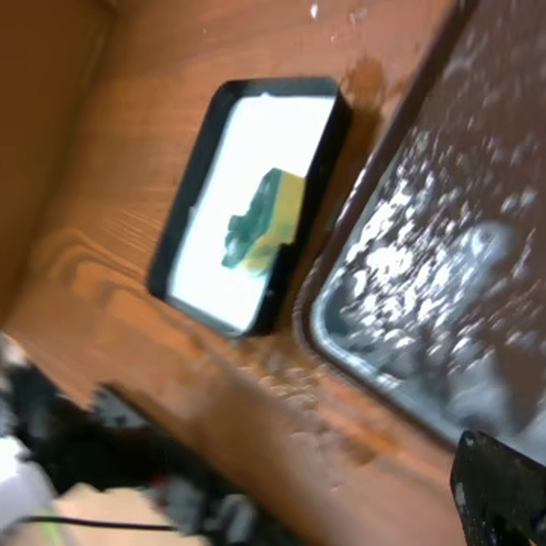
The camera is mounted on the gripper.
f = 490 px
Compute the distance along the gripper's forward axis from the finger tips to the tray seen at 525,260. I need it in centimeters. Leave out the unit. 24.7
I need to line up with the tray seen at 525,260. How far sideways? I need it in centimeters. right by 21.6
